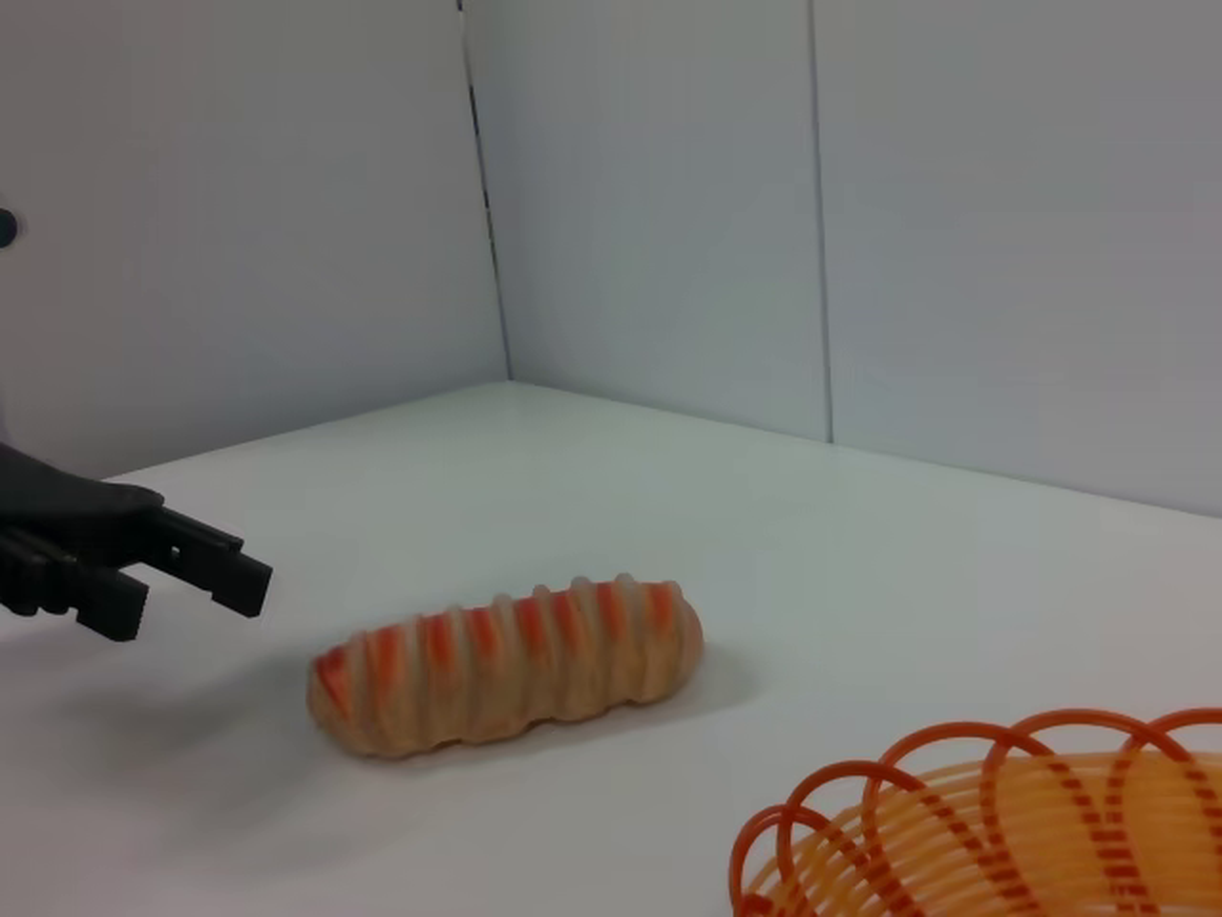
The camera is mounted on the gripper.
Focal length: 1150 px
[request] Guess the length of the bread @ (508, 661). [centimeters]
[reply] Roughly 14.7 centimeters at its longest.
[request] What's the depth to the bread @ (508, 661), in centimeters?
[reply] I'd estimate 41.6 centimeters.
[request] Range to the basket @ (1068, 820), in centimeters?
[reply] Around 29.0 centimeters.
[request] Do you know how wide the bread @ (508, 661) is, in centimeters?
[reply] About 5.1 centimeters across.
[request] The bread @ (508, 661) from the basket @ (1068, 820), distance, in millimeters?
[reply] 198 millimeters
